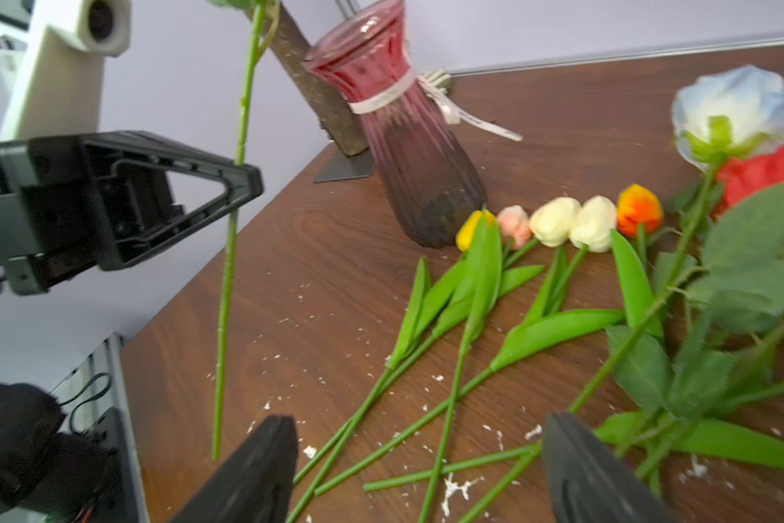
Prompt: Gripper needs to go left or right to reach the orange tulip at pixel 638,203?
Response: From what I can see, right.

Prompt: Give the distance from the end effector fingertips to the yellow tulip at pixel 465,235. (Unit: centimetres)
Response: That's about 28.1 centimetres.

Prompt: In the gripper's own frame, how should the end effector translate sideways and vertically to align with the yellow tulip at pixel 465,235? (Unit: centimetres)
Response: You'd move 6.1 centimetres right and 8.5 centimetres down.

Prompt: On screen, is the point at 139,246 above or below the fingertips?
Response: In the shot, the point at 139,246 is above the fingertips.

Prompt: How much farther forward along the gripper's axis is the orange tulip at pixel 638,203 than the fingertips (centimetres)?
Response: Still 21.1 centimetres.

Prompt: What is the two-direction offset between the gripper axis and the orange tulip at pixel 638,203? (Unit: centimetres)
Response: You'd move 18.6 centimetres right and 3.1 centimetres down.

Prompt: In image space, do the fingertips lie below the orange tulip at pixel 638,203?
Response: Yes.

